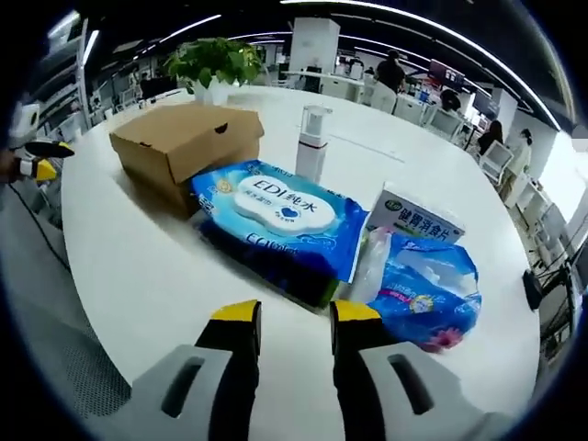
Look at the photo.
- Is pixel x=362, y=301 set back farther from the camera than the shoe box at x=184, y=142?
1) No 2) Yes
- 1
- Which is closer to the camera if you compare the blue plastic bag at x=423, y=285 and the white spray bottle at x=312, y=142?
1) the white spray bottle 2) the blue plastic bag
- 2
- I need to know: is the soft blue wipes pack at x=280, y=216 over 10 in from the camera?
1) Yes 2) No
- 2
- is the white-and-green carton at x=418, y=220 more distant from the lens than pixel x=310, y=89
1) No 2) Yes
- 1
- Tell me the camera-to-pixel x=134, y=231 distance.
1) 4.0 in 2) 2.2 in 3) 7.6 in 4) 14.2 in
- 3
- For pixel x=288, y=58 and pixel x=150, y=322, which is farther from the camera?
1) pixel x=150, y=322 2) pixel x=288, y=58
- 2
